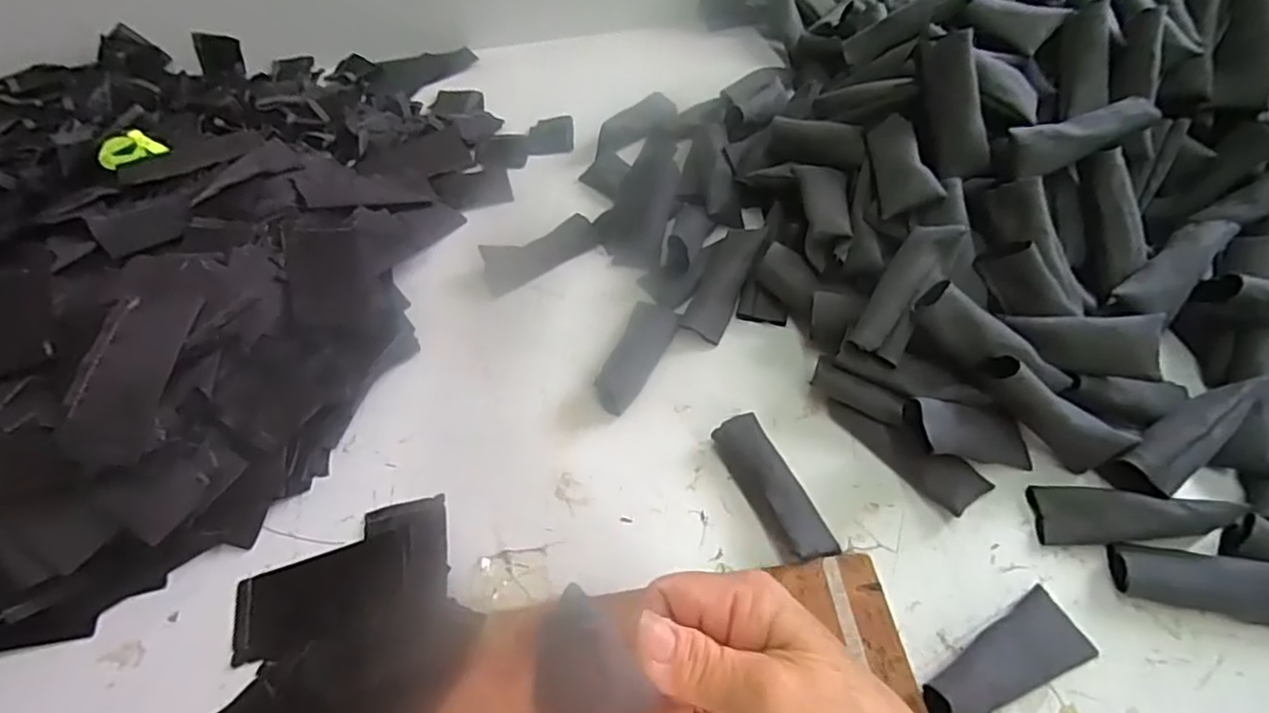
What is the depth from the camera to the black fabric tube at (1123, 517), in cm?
40.4
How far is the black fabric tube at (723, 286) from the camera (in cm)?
52.8
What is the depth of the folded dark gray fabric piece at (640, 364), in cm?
50.8
